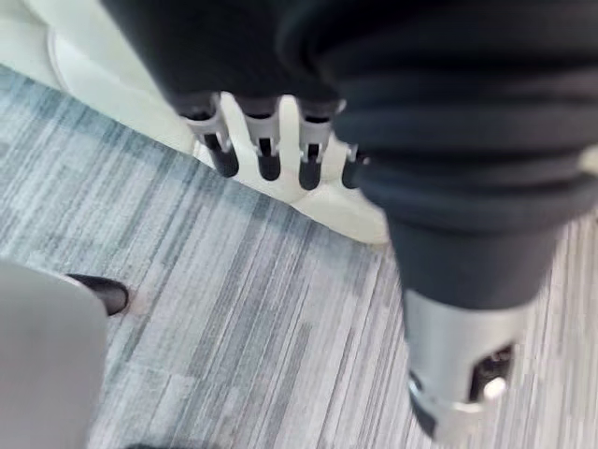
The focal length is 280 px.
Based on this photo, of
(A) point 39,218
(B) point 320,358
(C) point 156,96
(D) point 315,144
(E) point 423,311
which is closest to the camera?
(E) point 423,311

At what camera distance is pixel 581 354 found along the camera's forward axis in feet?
3.179

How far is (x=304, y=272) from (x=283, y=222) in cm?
12.5

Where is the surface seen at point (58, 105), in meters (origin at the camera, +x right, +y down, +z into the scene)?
(-0.465, -0.241, 0.526)

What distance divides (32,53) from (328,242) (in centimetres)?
57.5

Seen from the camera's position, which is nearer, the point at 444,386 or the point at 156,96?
the point at 444,386

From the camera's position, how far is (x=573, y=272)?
39.49 inches

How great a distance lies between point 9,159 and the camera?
0.491 m

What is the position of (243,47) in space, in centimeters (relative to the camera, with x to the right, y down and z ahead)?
(-1.4, -4.1, 6.2)

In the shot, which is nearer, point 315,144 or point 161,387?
point 315,144

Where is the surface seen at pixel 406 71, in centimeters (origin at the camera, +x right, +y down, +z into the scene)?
(1.7, -2.7, 4.7)

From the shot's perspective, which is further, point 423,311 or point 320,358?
point 320,358

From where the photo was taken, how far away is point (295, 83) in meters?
0.069

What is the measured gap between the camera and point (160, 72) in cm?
7.8

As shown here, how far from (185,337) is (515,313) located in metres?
0.583

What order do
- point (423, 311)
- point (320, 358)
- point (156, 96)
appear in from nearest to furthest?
point (423, 311), point (156, 96), point (320, 358)

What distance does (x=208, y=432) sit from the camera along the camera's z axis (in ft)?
1.752

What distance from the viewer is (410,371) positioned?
0.082 metres

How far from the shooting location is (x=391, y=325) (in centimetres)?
71.3

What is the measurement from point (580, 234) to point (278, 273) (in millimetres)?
1171

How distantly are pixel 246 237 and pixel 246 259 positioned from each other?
4.8 centimetres

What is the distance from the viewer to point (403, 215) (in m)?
0.056

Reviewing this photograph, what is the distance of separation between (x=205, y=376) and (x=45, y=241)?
374 millimetres
